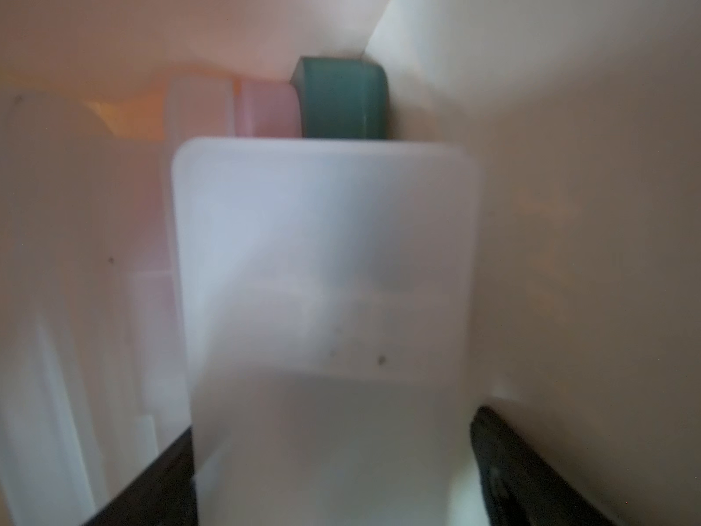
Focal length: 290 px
Question: Tell me how far into the scene pixel x=191, y=505 sits, measured from the camera. I need it in centimeters. Digits only.
Answer: 8.0

Question: How far is pixel x=544, y=491 away from pixel x=537, y=451 (centimeters)? Digits only.
Answer: 2.0

Question: Is pixel x=544, y=491 in excess of 5 centimeters from the lens?
Answer: Yep.

